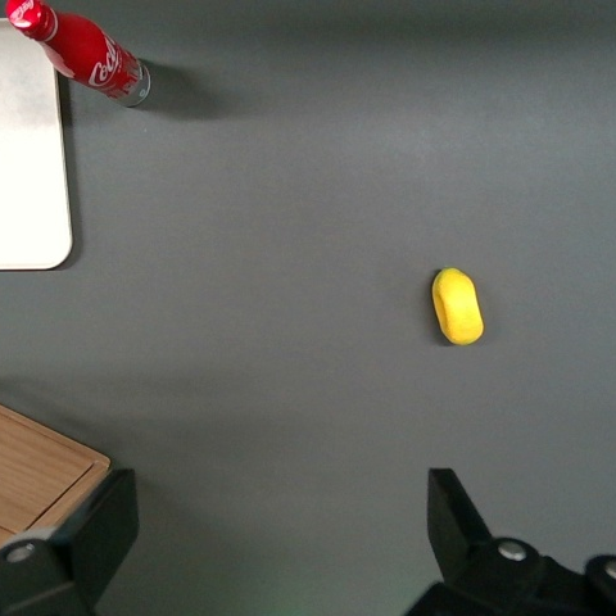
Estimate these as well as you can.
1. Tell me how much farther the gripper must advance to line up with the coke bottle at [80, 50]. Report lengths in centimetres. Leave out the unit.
28.4
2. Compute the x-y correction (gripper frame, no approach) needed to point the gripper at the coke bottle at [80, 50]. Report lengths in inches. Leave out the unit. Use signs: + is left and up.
[7.1, 9.2]
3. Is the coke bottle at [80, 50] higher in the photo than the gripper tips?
yes
